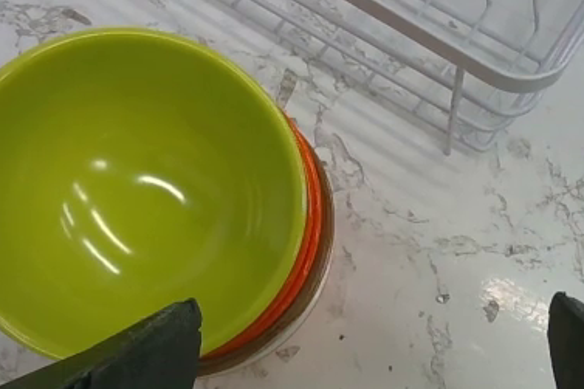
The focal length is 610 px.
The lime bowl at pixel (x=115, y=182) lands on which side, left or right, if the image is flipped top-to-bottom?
Left

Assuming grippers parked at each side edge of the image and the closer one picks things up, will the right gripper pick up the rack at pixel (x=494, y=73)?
Yes

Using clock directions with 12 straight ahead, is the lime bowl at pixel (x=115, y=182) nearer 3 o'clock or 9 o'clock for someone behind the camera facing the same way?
9 o'clock

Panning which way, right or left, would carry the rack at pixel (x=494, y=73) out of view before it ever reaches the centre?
Left

